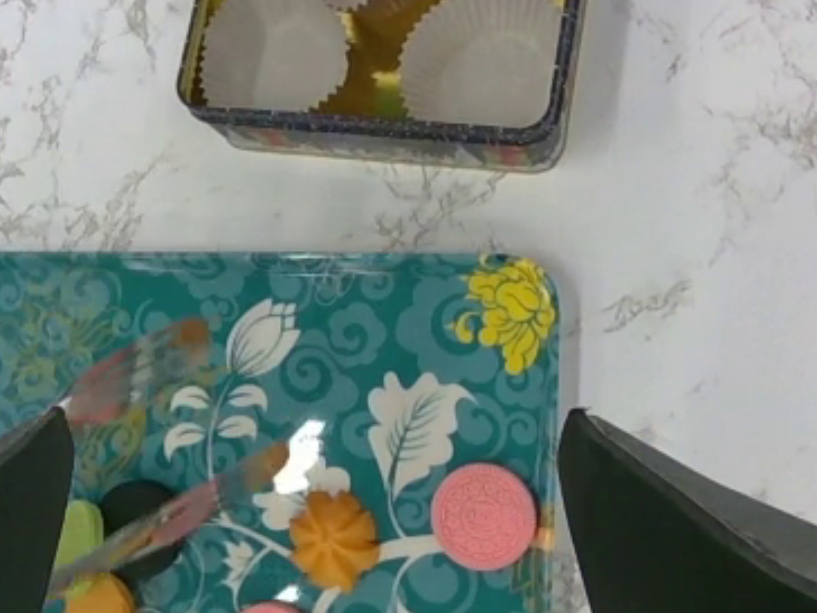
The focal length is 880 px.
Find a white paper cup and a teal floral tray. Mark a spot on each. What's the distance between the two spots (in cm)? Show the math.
White paper cup: at (272, 52), depth ≈ 43.6 cm
Teal floral tray: at (423, 355), depth ≈ 39.7 cm
Gap across the image ≈ 16.4 cm
Depth gap = 43.6 − 39.7 = 3.9 cm
Total distance = √(gap across the image² + depth gap²) = √(16.4² + 3.9²) = 16.9 cm
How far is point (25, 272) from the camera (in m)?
0.471
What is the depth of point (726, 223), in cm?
36.8
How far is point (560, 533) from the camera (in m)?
0.367
